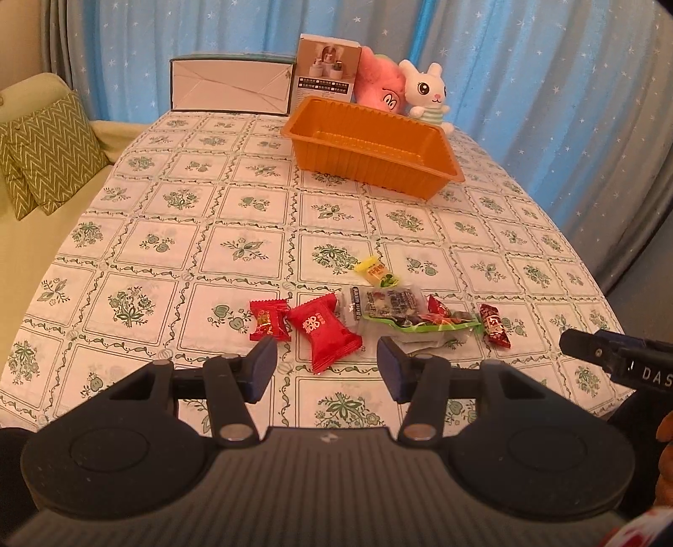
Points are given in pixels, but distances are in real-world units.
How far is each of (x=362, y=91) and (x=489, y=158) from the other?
0.35 meters

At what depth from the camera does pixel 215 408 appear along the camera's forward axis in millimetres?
68

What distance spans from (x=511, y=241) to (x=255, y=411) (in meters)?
0.44

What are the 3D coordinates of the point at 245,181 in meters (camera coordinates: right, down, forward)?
(-0.119, -0.120, 0.425)

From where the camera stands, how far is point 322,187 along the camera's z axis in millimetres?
447

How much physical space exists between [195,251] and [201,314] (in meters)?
0.08

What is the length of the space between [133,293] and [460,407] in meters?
0.32

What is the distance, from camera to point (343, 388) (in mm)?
241

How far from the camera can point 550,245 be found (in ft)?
1.52

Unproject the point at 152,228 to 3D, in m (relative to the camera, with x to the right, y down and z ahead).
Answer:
(-0.208, -0.044, 0.327)

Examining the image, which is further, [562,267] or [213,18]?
[213,18]

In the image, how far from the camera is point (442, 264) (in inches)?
14.50

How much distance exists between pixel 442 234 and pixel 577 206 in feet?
3.43

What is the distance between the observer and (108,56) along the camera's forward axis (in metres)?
0.82

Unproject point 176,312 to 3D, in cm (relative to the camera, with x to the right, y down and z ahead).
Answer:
(-13.9, 4.3, 26.0)

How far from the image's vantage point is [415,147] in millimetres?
572

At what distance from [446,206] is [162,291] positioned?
0.42 meters

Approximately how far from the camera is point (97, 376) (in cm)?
19.8

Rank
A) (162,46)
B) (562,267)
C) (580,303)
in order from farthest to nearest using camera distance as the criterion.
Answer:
(162,46) → (562,267) → (580,303)

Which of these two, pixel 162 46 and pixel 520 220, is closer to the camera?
pixel 520 220

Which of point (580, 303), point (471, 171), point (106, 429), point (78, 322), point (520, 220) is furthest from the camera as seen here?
point (471, 171)

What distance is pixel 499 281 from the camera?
0.37 m

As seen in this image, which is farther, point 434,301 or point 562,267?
point 562,267
